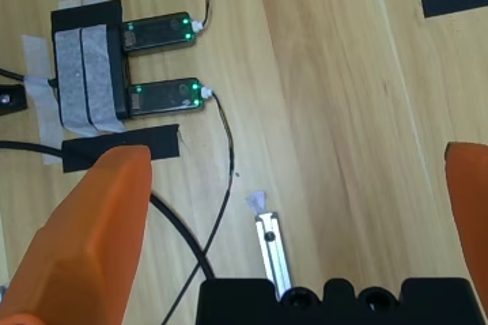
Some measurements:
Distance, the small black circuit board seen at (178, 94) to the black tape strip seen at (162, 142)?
1.5 inches.
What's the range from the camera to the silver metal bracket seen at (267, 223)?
15.1 inches.
